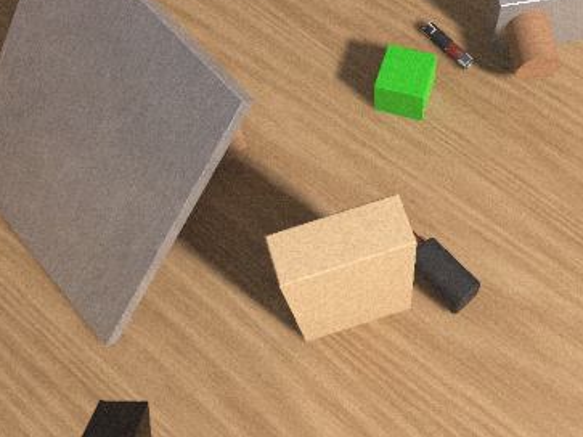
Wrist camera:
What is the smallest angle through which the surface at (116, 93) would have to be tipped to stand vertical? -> 47°
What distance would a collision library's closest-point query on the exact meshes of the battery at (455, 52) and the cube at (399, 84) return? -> 1.9 cm
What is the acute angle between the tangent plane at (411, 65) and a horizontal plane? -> 0°
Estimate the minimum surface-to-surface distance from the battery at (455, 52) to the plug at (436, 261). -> 13.2 cm
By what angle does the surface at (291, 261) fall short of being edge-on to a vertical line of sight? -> 90°
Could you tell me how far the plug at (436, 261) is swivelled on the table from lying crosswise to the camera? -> 49°
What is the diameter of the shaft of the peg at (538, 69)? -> 3.0 cm
